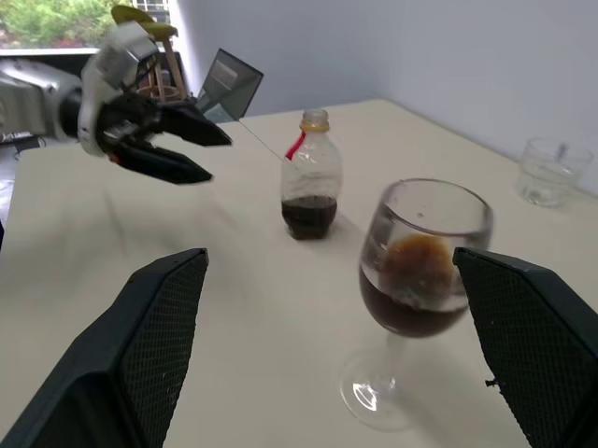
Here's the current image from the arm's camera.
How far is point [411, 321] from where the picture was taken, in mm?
Relative to the camera, point [411, 321] sits at a depth of 203 millimeters.

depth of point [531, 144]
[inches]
Relative to the camera, point [531, 144] sits at a depth of 21.3 inches.

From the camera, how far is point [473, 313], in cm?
Seen from the camera, point [473, 313] lies at a depth of 9.5 centimeters.

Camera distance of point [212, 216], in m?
The z-distance from the camera to point [212, 216] is 0.475 meters.

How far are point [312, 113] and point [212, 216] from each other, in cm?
The actual distance between point [312, 113] and point [212, 216] is close to 18.8 centimeters.

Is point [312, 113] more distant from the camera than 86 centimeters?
no

